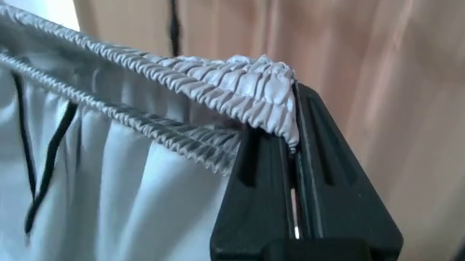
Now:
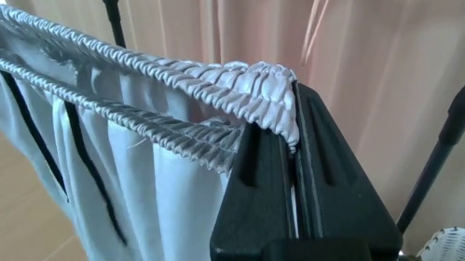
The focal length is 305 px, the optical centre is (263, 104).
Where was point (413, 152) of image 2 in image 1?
[451, 206]
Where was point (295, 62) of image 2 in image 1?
[337, 104]
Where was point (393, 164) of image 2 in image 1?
[429, 216]
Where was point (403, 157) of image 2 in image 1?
[440, 211]
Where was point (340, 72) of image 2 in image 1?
[382, 118]
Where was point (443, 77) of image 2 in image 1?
out of view
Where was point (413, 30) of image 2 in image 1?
[460, 86]
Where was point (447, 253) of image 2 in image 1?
out of view
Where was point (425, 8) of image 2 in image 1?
out of view
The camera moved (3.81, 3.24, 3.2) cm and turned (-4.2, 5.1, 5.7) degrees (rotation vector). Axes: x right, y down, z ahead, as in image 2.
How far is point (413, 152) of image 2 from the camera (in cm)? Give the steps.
In image 1: (451, 206)
Lens distortion: small
Corrected for the turn = (451, 206) rotated by (4.2, -5.1, -5.7) degrees = (420, 161)
Parallax in y = 161 − 152 = 9 px, too small to triangulate
Depth by eye ≈ 80.8 cm
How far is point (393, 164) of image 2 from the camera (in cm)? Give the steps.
In image 1: (429, 216)
Lens distortion: small
Corrected for the turn = (429, 216) rotated by (4.2, -5.1, -5.7) degrees = (401, 173)
Parallax in y = 173 − 164 = 9 px, too small to triangulate
Depth by eye ≈ 85.4 cm
